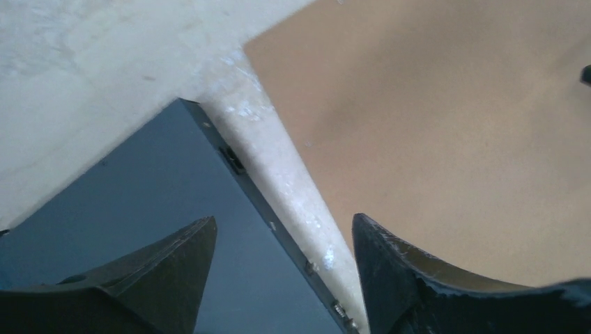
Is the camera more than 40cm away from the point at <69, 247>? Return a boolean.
False
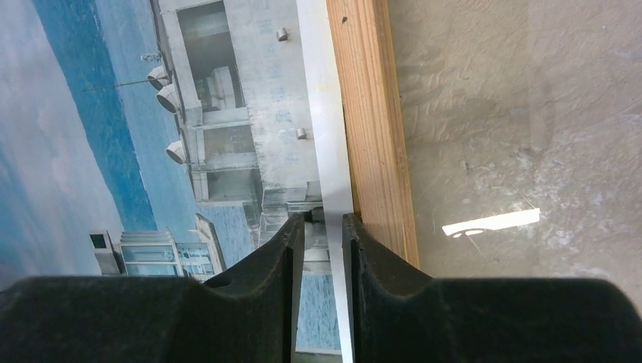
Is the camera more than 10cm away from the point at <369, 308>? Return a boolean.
False
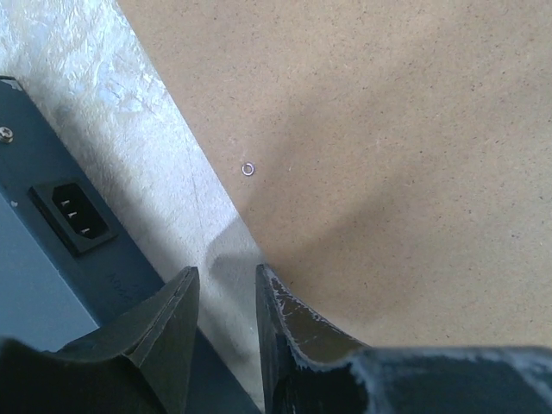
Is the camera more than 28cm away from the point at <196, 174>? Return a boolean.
False
